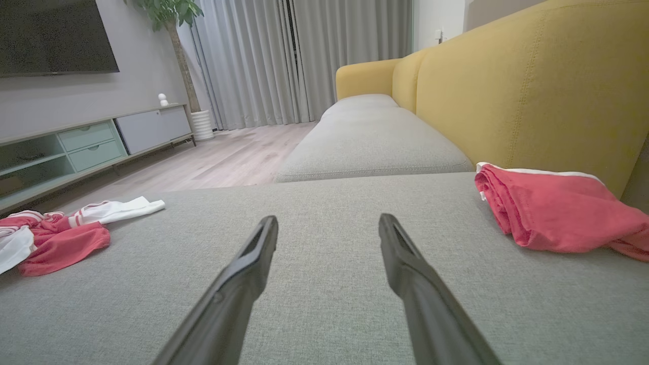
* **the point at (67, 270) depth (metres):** 0.31
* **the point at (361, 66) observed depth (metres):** 2.63
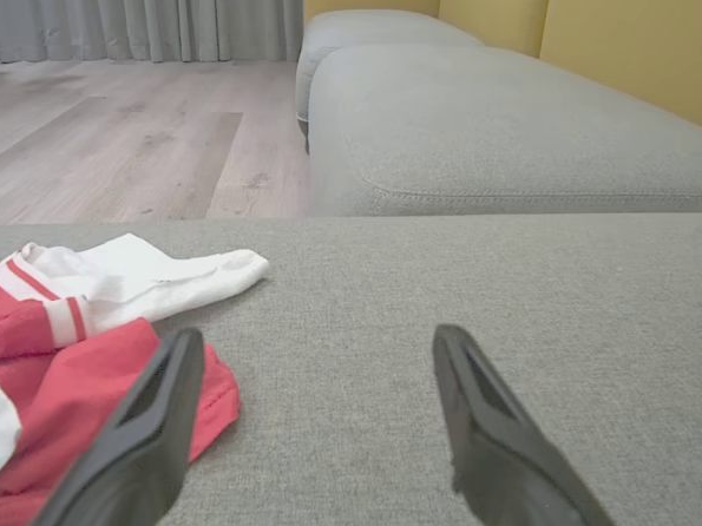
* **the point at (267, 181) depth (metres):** 1.65
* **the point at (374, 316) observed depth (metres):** 0.30
